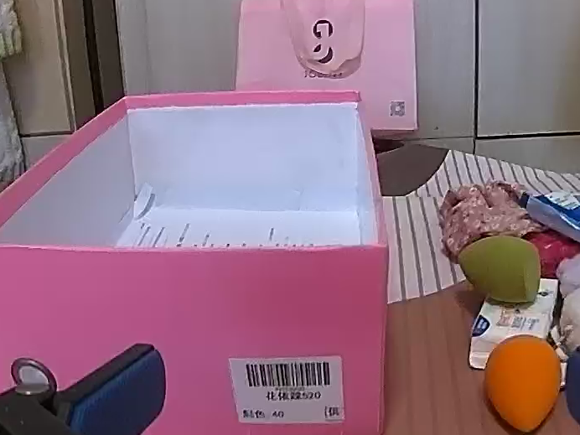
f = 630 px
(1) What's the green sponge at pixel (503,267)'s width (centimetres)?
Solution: roughly 4.8 centimetres
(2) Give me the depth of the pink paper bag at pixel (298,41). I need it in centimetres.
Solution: roughly 107.5 centimetres
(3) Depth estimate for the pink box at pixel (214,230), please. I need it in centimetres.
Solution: roughly 50.9 centimetres
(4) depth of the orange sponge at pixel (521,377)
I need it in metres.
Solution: roughly 0.290 metres
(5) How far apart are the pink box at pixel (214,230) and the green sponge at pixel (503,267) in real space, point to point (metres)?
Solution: roughly 0.251 metres
